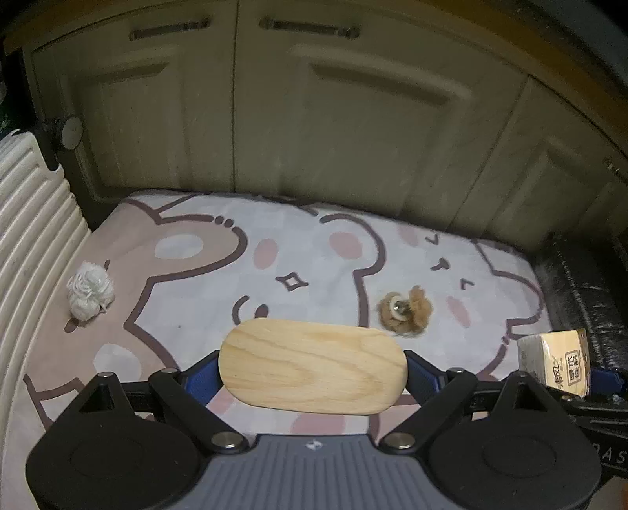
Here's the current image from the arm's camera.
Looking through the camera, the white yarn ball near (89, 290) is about 24.7 cm away.
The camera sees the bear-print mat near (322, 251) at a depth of 36.6 cm.
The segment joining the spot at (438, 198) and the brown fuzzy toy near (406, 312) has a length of 20.1 cm.
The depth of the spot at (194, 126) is 32.8 cm.
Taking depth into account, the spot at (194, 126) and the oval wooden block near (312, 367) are 35.8 cm apart.
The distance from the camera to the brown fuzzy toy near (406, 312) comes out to 31.4 cm.
